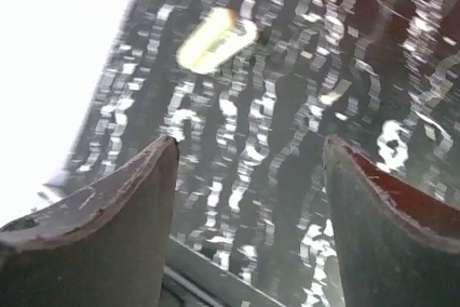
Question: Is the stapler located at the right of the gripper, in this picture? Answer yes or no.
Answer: no

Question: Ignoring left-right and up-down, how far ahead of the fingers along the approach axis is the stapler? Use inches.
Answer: 12.3

